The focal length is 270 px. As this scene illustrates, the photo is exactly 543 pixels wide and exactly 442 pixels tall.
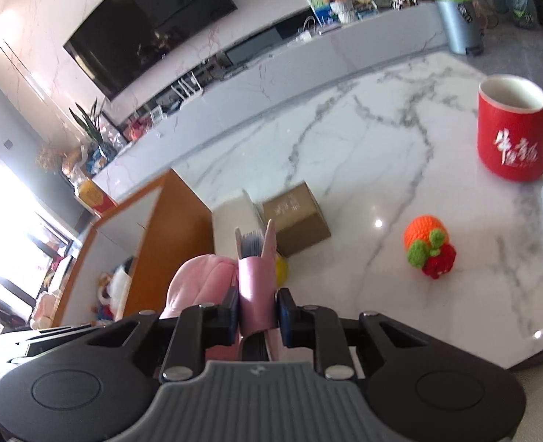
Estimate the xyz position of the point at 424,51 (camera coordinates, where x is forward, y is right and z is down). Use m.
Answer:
(1.304, 0.983, -1.075)

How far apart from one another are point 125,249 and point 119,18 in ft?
5.978

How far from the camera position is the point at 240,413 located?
1.69 inches

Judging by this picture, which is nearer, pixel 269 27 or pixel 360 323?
pixel 360 323

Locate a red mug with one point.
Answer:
(510,139)

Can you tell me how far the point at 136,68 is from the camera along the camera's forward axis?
1596mm

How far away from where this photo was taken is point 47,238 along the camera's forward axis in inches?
89.60

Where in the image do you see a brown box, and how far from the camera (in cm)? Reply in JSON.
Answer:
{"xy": [295, 218], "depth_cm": 28.2}

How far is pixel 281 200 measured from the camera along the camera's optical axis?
0.312 metres

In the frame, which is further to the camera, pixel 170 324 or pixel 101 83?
pixel 101 83

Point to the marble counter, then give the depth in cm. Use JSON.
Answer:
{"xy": [356, 157], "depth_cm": 36.5}

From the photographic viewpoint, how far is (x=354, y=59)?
4.725 feet

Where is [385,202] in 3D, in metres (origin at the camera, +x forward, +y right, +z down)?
(0.292, 0.129, -0.021)

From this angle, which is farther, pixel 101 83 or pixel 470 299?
pixel 101 83

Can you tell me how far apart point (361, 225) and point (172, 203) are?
0.749ft

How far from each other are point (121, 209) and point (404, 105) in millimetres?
493

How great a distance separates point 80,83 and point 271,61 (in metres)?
1.603

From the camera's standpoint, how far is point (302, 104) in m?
0.560

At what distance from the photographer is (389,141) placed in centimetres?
35.2

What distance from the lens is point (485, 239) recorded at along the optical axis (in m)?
0.201

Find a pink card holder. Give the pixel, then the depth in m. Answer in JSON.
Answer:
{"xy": [257, 275], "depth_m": 0.130}
